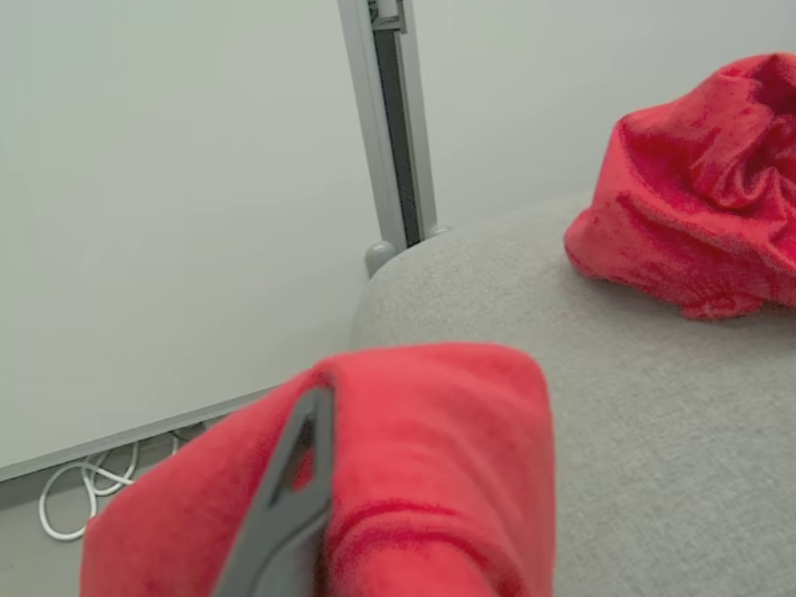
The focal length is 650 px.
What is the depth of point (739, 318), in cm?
31.6
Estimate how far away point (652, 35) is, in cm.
73.0
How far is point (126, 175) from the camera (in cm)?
69.8
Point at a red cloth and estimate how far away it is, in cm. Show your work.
Pixel: (756, 210)
Edge pixels: (684, 96), (788, 305)
Size in pixels = sqrt((788 - 684)^2 + (305 - 96)^2) = 233 px
Real size: about 10.5 cm
Distance = focal length * real size / size in pixels = 650 * 10.5 / 233 = 29.3 cm
